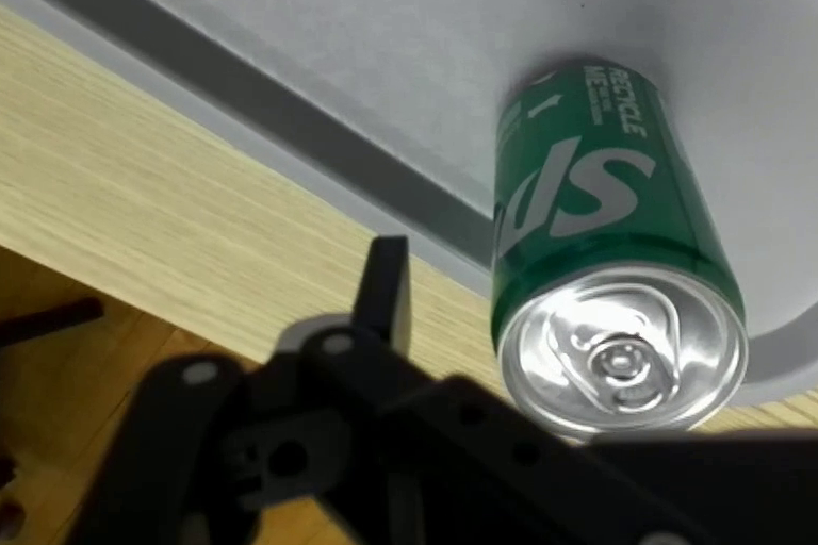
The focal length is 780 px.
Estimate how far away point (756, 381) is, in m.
0.296
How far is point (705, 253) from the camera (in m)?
0.165
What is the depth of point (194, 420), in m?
0.095
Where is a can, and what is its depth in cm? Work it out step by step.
Position in the image: (619, 304)
Opposite edges: (493, 258), (716, 233)
Size in pixels = sqrt((716 - 493)^2 + (258 - 233)^2) = 224 px
Physical size: about 5.0 cm
Distance from the camera = focal length * physical size / size in pixels = 780 * 5.0 / 224 = 17.4 cm
